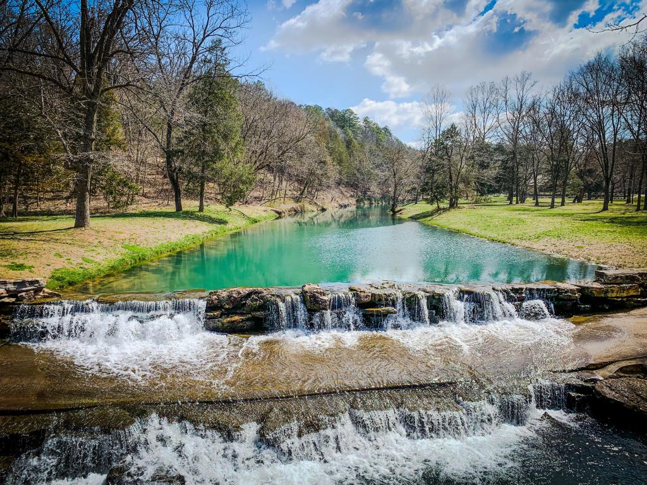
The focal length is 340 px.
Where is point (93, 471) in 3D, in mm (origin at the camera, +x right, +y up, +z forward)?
(-3794, -3783, 5598)

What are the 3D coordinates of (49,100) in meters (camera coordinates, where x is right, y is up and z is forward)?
(-14.21, 7.36, 17.58)

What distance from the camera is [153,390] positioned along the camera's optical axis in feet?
23.3

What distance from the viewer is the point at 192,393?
7020mm

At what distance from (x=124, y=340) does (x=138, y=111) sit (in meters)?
15.6

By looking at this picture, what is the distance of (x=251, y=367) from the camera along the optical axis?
8.05 m

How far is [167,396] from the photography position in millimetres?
6887

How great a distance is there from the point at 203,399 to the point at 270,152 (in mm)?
47166

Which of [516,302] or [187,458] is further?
[516,302]

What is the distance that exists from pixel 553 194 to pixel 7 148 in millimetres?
48051

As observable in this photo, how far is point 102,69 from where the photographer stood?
16.2m

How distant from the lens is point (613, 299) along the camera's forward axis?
11594 millimetres

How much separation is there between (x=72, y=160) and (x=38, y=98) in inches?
189

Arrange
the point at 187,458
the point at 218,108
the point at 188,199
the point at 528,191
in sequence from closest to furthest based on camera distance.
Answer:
the point at 187,458
the point at 218,108
the point at 188,199
the point at 528,191

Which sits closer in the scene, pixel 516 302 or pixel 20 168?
pixel 516 302

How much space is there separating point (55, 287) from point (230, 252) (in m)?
9.64

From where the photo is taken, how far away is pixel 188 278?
586 inches

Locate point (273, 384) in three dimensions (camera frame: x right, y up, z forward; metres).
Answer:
(-1.07, -3.08, 7.32)

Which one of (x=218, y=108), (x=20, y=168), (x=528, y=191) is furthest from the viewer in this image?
(x=528, y=191)

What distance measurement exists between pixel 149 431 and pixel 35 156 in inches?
871

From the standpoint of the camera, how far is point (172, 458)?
5789mm

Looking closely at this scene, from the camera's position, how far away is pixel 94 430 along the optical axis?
5.99 metres

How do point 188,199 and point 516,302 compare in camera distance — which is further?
point 188,199
